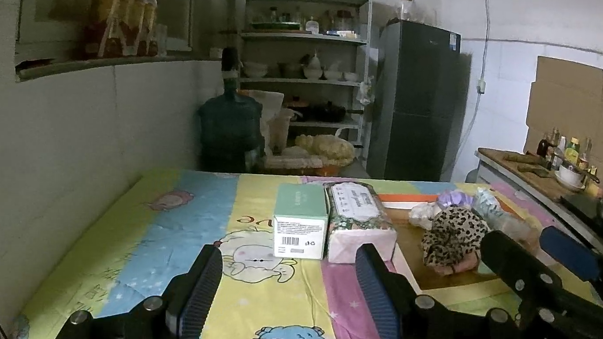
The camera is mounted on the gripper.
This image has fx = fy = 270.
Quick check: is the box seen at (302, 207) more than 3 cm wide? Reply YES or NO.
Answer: YES
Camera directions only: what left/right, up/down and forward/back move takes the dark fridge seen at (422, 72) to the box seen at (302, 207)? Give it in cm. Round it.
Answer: left by 97 cm / down by 83 cm / back by 143 cm
